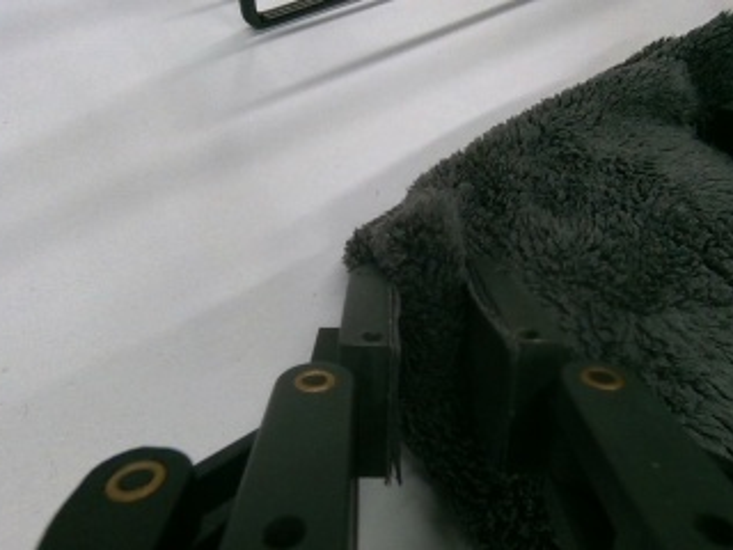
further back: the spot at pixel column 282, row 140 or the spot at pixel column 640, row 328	the spot at pixel column 282, row 140
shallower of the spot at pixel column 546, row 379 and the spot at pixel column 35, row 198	the spot at pixel column 546, row 379
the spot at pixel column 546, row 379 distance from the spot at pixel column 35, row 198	0.115 m
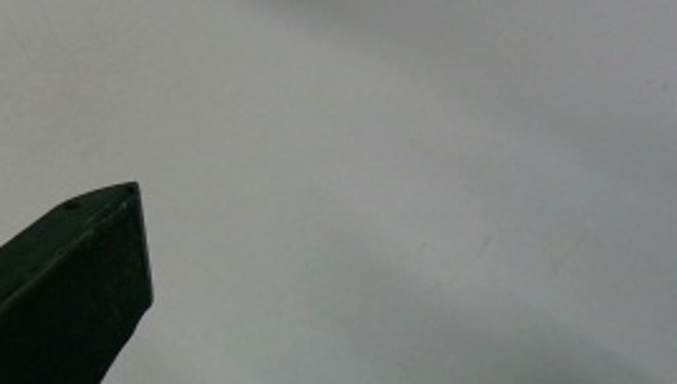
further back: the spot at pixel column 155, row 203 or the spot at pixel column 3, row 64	the spot at pixel column 3, row 64
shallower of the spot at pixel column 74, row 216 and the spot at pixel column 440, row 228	the spot at pixel column 74, row 216
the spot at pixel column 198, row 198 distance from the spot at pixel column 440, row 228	0.076 m
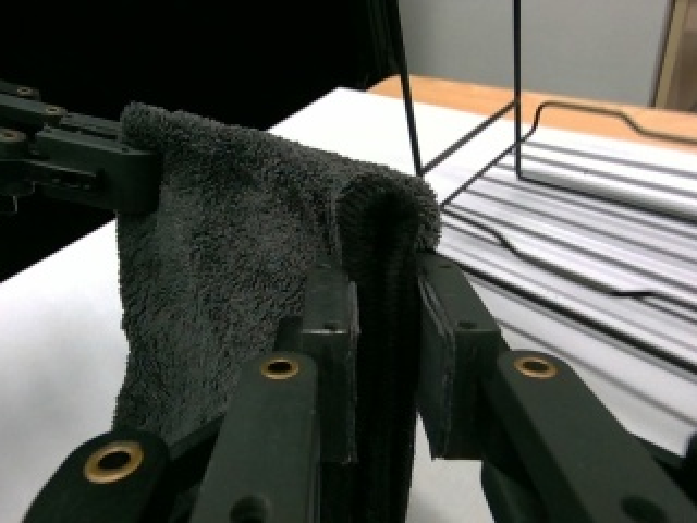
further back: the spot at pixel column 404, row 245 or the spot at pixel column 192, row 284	the spot at pixel column 192, row 284
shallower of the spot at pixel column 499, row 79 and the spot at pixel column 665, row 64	the spot at pixel column 665, row 64
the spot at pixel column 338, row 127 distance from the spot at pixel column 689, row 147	0.311 m
